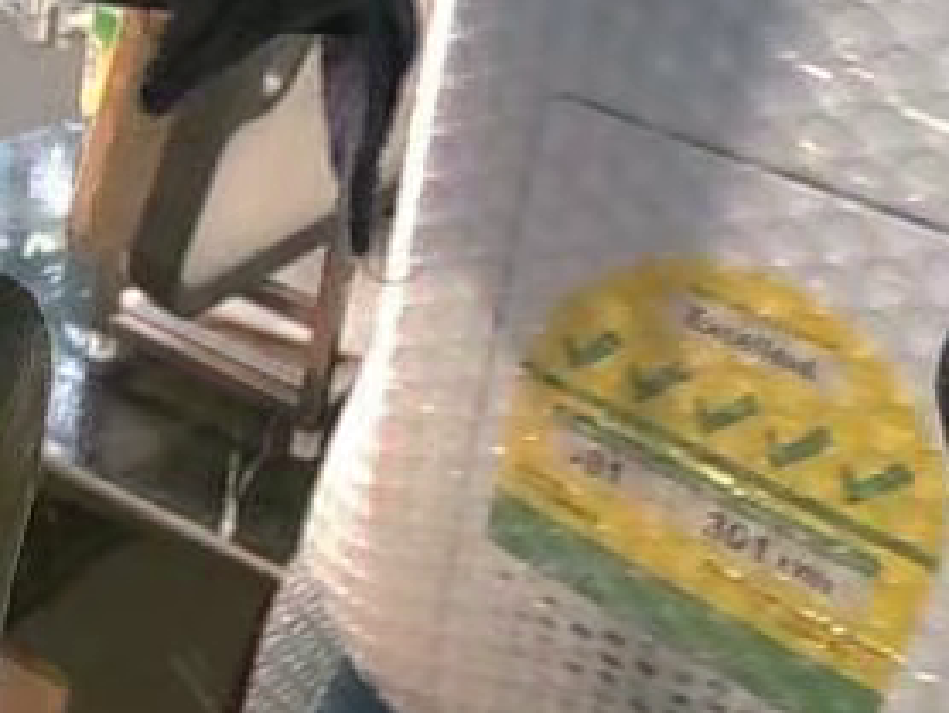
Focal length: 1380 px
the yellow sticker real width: 0.08 metres
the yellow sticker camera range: 0.25 metres
